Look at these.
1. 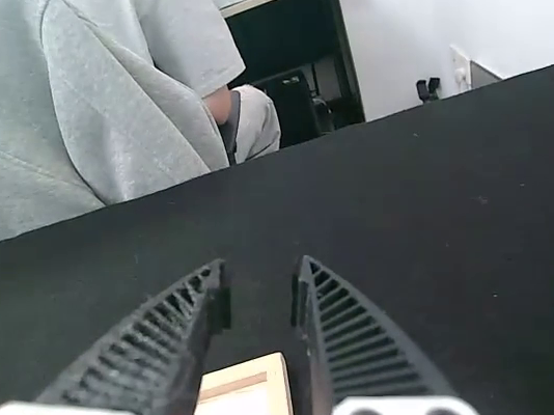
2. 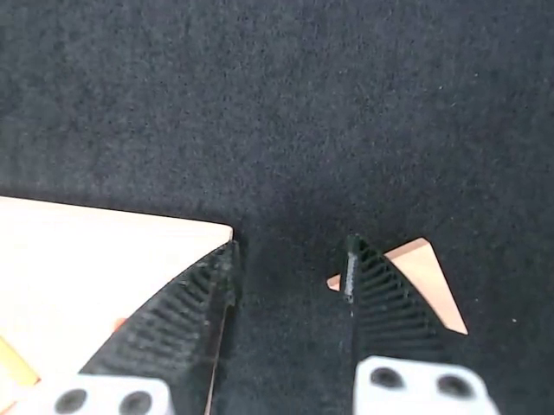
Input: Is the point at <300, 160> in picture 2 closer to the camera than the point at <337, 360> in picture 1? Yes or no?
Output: No.
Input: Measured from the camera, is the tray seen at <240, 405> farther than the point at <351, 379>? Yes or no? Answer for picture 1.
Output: Yes.
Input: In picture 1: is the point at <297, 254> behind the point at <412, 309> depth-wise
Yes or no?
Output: Yes.
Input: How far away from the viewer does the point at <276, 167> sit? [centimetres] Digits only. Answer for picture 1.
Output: 41.2
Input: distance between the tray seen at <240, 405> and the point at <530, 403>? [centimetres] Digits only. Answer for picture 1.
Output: 13.4
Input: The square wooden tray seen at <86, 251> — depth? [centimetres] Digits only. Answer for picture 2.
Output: 13.2
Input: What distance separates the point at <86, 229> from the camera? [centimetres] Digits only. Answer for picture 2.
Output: 13.1
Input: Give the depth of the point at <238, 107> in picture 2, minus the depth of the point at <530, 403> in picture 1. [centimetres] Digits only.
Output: -7.7
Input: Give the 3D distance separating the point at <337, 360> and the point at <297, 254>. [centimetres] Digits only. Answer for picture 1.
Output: 23.0
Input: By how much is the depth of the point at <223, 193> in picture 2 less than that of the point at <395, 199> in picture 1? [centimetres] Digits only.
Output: 19.8
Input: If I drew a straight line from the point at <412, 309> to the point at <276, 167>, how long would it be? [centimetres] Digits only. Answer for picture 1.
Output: 19.2
